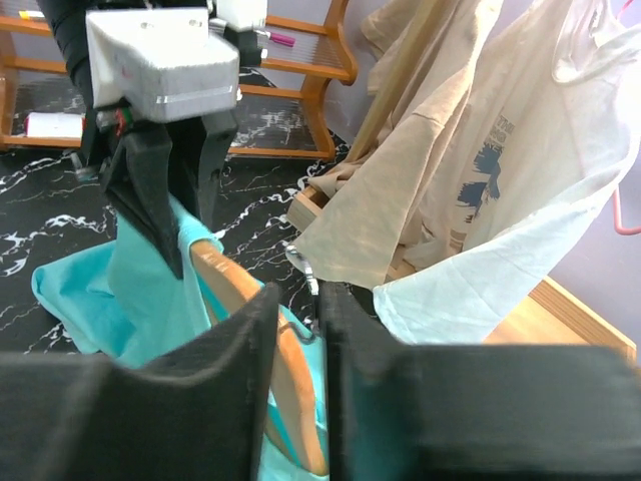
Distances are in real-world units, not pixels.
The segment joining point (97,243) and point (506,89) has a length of 556 mm.
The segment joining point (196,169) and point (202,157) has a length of 11 mm.
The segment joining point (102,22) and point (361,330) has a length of 153 mm.
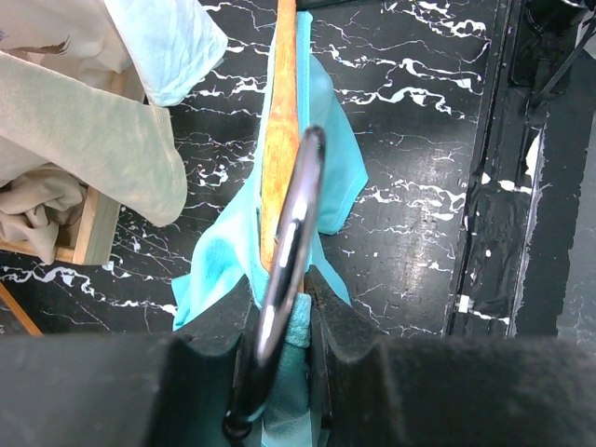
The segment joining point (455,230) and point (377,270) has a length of 110 mm.
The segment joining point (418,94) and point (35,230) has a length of 492 mm.
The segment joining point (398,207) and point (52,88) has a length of 380 mm.
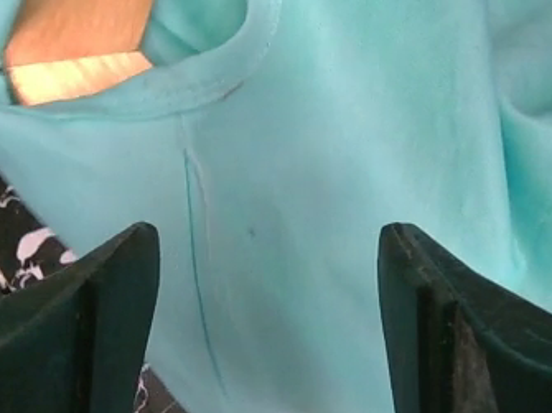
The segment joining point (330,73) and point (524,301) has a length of 126 mm.
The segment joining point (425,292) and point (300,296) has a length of 119 mm.
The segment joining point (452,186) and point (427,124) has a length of 22 mm.
